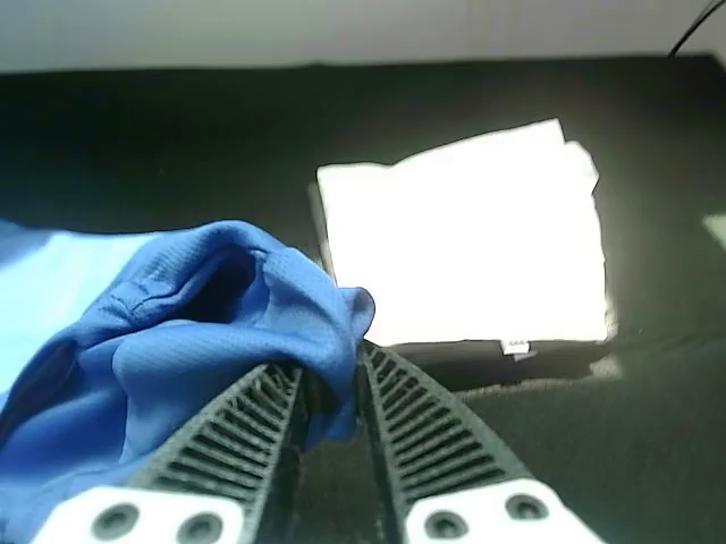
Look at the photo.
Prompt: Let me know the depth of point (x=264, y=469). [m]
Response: ~0.089 m

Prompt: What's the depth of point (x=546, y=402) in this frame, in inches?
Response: ~12.1 in

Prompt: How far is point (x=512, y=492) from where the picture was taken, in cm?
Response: ~7.9 cm

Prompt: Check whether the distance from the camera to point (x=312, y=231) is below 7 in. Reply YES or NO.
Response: NO

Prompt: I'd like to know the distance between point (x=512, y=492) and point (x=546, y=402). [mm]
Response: ~249 mm

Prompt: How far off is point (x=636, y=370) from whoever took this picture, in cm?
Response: ~32.2 cm

